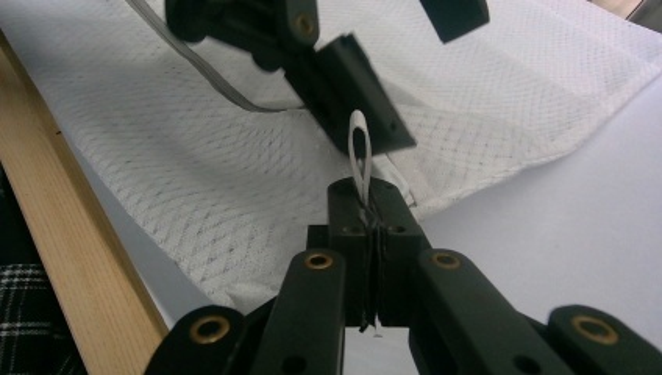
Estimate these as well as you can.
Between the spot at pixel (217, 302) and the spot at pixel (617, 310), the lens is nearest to the spot at pixel (217, 302).
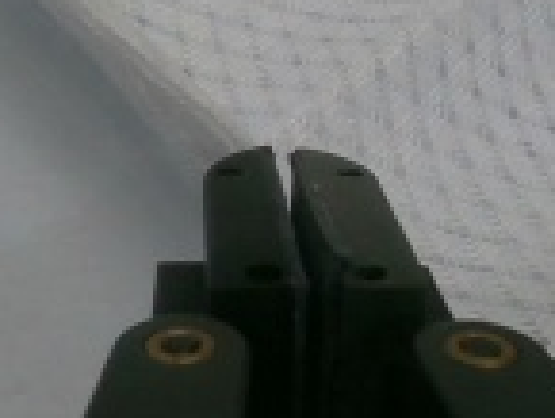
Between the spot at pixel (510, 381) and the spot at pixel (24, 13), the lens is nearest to the spot at pixel (510, 381).
